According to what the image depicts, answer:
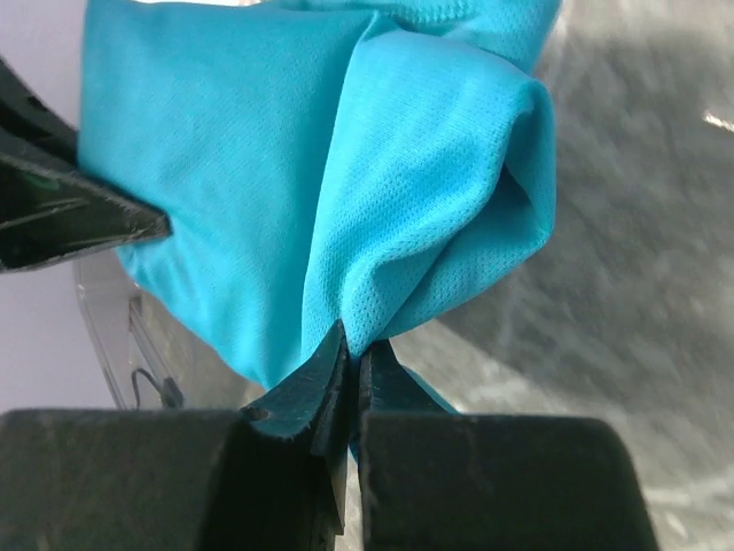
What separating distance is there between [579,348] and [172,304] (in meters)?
0.205

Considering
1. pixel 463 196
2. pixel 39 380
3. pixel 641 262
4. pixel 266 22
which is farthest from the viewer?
pixel 39 380

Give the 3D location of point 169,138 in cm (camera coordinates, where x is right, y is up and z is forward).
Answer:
(-8.7, 5.7, 19.0)

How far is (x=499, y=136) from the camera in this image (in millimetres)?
107

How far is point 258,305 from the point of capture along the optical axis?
20.2 cm

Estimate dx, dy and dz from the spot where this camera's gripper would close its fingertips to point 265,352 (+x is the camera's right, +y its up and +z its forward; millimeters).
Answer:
(-45, -18, 58)

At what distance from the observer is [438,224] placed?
114 mm

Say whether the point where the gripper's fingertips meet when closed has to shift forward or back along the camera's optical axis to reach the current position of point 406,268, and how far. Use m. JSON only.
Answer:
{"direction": "back", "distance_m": 0.030}

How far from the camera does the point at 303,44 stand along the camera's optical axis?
16.6 centimetres

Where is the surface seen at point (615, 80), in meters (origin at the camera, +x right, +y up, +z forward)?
(0.101, 0.081, 0.188)

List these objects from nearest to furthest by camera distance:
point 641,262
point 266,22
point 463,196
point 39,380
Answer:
point 463,196 → point 266,22 → point 641,262 → point 39,380

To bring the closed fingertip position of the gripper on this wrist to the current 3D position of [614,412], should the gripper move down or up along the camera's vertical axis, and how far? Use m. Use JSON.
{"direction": "down", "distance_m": 0.047}

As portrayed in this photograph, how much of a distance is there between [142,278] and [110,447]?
8.90 inches

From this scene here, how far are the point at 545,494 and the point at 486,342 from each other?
0.769 feet

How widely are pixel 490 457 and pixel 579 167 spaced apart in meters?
0.202

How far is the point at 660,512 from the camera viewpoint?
201mm

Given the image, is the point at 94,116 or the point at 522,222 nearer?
the point at 522,222

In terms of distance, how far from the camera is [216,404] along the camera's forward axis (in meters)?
0.577

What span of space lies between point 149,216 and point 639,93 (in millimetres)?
218

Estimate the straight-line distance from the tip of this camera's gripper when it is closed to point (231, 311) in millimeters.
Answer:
86

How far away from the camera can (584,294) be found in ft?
0.695

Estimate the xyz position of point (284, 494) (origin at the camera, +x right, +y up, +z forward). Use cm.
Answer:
(-1.0, -2.5, 5.1)

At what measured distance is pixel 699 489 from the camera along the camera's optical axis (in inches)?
7.42

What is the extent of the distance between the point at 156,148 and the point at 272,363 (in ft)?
0.351

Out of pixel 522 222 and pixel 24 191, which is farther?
pixel 24 191

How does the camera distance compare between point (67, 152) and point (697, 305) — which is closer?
point (697, 305)

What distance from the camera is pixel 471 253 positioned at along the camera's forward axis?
12.4cm
